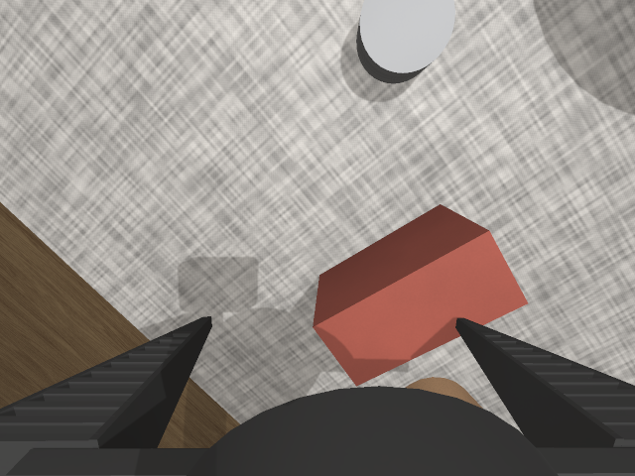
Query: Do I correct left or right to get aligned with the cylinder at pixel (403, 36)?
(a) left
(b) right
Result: (b) right
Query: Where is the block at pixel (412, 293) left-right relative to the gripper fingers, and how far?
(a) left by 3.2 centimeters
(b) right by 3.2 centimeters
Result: (b) right by 3.2 centimeters
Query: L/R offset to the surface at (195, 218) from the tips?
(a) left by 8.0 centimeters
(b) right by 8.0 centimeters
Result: (a) left by 8.0 centimeters
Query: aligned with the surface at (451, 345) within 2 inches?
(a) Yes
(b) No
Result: (b) No
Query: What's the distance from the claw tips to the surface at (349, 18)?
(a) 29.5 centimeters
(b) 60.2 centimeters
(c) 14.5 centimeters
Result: (c) 14.5 centimeters
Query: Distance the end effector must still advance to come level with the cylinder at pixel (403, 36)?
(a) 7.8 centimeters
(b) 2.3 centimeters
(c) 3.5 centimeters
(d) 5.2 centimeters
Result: (c) 3.5 centimeters
